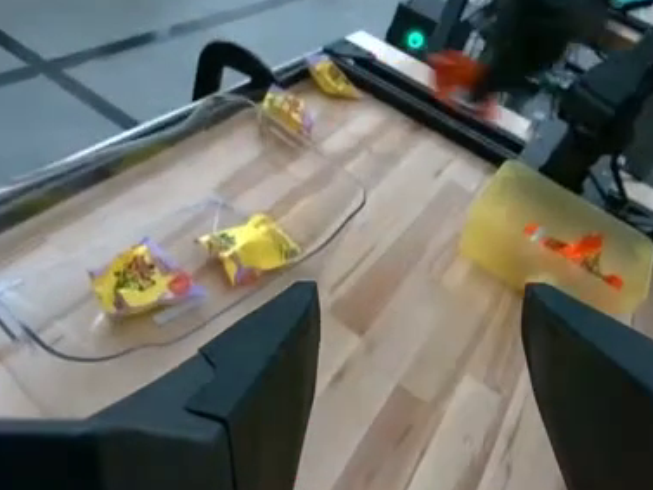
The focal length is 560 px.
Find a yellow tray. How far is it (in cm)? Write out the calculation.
Pixel: (529, 215)
Edges: (476, 201), (643, 299)
Apparent span = sqrt((643 - 476)**2 + (299 - 201)**2) = 194 px
Actual span ~ 18.5 cm
Distance = focal length * actual span / apparent span = 560 * 18.5 / 194 = 53.4 cm
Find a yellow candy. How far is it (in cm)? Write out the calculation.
Pixel: (255, 250)
Edges: (220, 262), (282, 231)
Apparent span = sqrt((282 - 220)**2 + (262 - 231)**2) = 69 px
Actual span ~ 6.1 cm
Distance = focal length * actual span / apparent span = 560 * 6.1 / 69 = 49.5 cm
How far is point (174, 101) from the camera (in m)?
2.172
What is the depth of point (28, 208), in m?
0.457
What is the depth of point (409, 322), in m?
0.504
